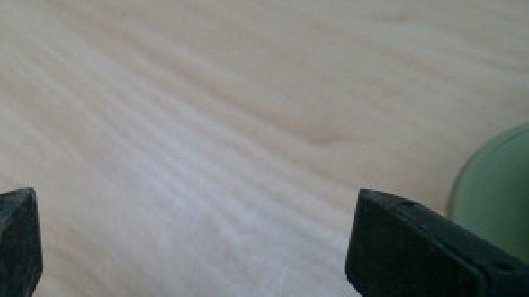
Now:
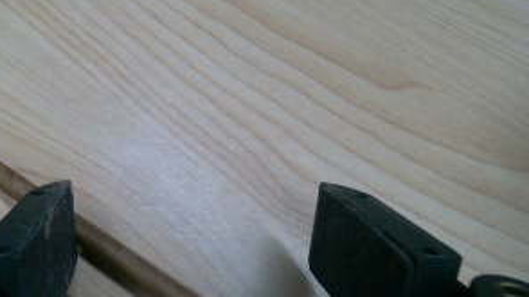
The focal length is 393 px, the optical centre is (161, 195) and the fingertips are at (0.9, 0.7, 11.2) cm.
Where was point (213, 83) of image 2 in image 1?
[168, 150]
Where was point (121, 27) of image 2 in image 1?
[92, 108]
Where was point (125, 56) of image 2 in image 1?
[95, 133]
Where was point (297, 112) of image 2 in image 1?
[239, 172]
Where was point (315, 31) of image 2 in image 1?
[257, 96]
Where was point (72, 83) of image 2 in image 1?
[51, 161]
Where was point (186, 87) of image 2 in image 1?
[144, 155]
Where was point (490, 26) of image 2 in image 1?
[412, 78]
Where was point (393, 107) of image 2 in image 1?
[322, 160]
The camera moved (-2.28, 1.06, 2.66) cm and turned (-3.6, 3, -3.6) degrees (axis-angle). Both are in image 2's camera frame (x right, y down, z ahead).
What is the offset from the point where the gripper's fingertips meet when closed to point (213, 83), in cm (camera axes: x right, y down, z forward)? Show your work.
In image 1: (168, 150)
Lens distortion: small
Corrected for the turn = (168, 150) rotated by (3.6, -3, 3.6) degrees = (151, 125)
Disparity in x = 151 − 213 = -62 px
Pixels from centre = 151 − 161 = -10 px
Depth = (focal length × move right − pixels from centre × move ahead) ÷ disparity = (393 × (-2.28) − (-10) × 2.66) ÷ (-62) = (-896.04 − (-26.6)) ÷ (-62) = -869.44 ÷ (-62) = 14.0 cm
Right of the camera = (x − centre x) × depth ÷ focal length = (213 − 161) × 14.0 ÷ 393 = 1.9 cm
Down from the camera = (y − centre y) × depth ÷ focal length = (83 − 195) × 14.0 ÷ 393 = -4.0 cm
From the fingertips = (right, down, depth) − fingertips = (1.9, -4.0, 14.0) − (0.9, 0.7, 11.2) = (1.0, -4.7, 2.8) cm
Would the fingertips close on that exact spot? no
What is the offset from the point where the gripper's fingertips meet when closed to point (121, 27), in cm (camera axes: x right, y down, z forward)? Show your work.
In image 1: (92, 108)
Lens distortion: small
Corrected for the turn = (92, 108) rotated by (3.6, -3, 3.6) degrees = (76, 76)
Disparity in y = 76 − 27 = 49 px
Pixels from centre = 76 − 195 = -119 px
Depth = (focal length × move down − pixels from centre × move ahead) ÷ disparity = (393 × 1.06 − (-119) × 2.66) ÷ 49 = (416.58 − (-316.54)) ÷ 49 = 733.12 ÷ 49 = 15.0 cm
Right of the camera = (x − centre x) × depth ÷ focal length = (121 − 161) × 15.0 ÷ 393 = -1.5 cm
Down from the camera = (y − centre y) × depth ÷ focal length = (27 − 195) × 15.0 ÷ 393 = -6.4 cm
From the fingertips = (right, down, depth) − fingertips = (-1.5, -6.4, 15.0) − (0.9, 0.7, 11.2) = (-2.4, -7.1, 3.8) cm
Would the fingertips close on that exact spot? no
